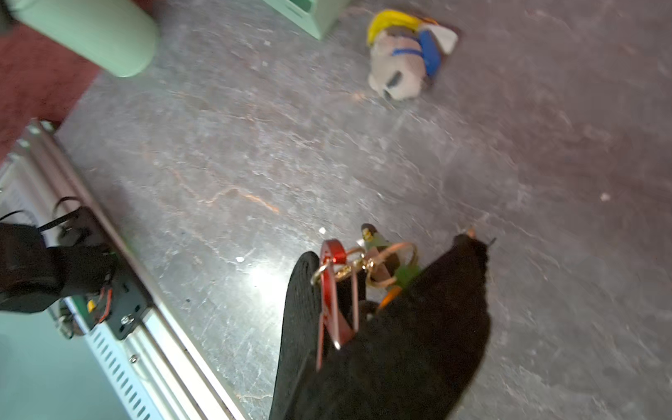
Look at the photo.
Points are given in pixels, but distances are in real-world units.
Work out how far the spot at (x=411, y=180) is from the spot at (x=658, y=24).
276 millimeters

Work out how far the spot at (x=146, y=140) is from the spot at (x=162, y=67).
110 millimeters

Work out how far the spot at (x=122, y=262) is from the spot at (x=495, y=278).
480 millimeters

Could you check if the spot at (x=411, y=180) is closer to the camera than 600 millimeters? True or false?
true

